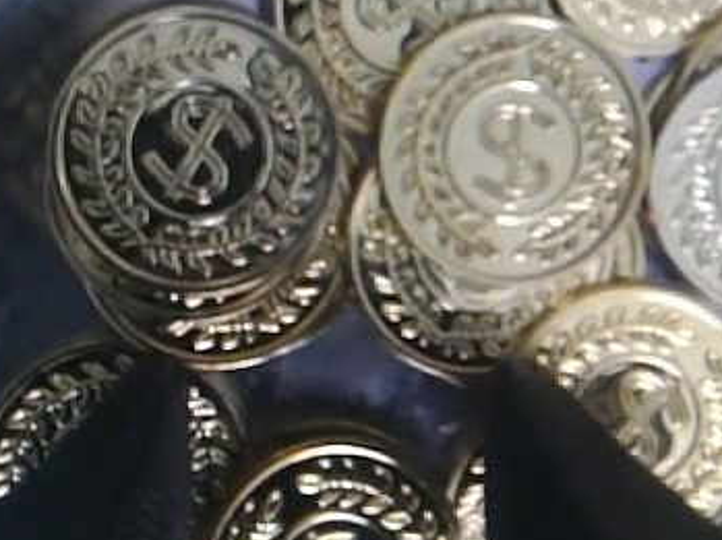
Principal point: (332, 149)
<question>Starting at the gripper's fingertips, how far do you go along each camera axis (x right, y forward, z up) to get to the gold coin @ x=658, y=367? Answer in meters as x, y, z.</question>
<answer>(0.039, 0.008, 0.006)</answer>
